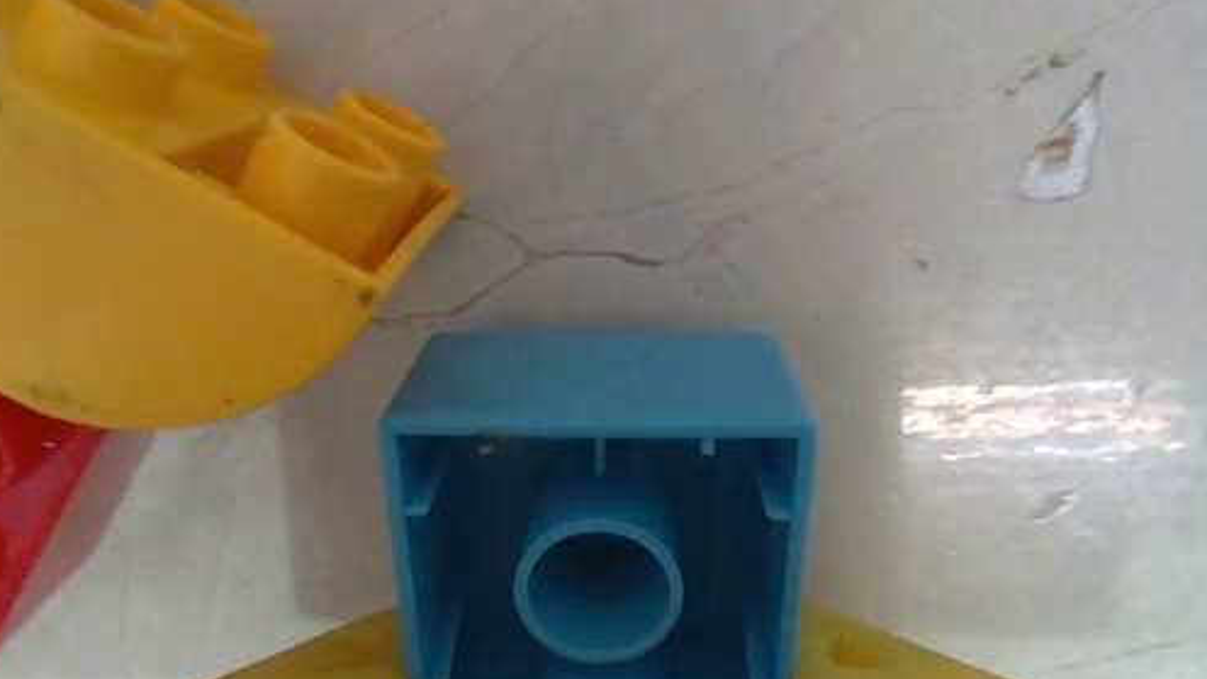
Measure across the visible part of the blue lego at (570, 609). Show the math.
Actual span ≈ 3.0 cm
Edge pixels: (402, 609), (796, 609)
Apparent span = 796 − 402 = 394 px
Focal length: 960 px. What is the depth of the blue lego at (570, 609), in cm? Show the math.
Distance from the camera = focal length × actual span ÷ apparent span = 960 × 3.0 ÷ 394 = 7.3 cm
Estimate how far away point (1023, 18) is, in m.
0.081
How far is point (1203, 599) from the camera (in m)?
0.098
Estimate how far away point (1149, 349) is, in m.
0.090
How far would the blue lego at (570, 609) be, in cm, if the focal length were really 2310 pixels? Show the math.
Distance from the camera = focal length × actual span ÷ apparent span = 2310 × 3.0 ÷ 394 = 17.6 cm
